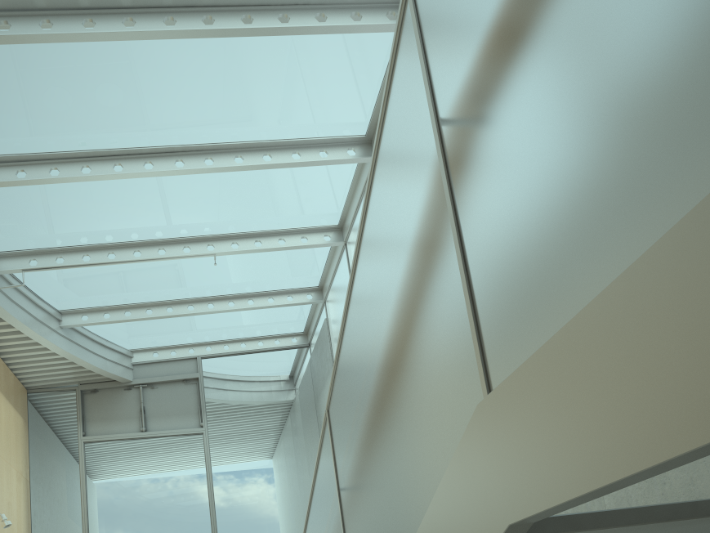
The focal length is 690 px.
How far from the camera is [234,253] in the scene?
911cm

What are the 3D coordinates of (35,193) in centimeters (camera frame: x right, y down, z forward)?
(-332, -74, 761)

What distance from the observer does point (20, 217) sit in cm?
790

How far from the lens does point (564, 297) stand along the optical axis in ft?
3.54

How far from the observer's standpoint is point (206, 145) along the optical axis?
7541 mm

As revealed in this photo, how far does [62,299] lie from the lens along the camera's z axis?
9.67 m

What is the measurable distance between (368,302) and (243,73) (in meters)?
5.08

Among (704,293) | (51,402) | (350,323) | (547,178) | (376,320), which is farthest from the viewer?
(51,402)

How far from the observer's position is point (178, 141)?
743 centimetres

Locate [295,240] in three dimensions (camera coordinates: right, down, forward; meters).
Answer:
(-0.77, -0.31, 9.33)

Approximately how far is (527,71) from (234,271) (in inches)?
354

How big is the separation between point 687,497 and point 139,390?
992cm

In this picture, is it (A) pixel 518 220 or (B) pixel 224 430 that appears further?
(B) pixel 224 430

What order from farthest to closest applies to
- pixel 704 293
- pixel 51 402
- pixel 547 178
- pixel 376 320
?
1. pixel 51 402
2. pixel 376 320
3. pixel 547 178
4. pixel 704 293

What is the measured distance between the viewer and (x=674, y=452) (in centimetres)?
79

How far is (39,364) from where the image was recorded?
1020 cm

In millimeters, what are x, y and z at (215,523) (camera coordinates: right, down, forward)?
(-2238, 3994, 10447)

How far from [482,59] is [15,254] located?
324 inches

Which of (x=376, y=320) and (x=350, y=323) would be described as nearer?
(x=376, y=320)

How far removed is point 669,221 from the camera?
0.86 metres

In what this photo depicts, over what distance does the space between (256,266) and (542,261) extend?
8.97 metres

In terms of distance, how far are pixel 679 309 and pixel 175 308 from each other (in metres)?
10.1

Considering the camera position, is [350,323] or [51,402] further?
[51,402]
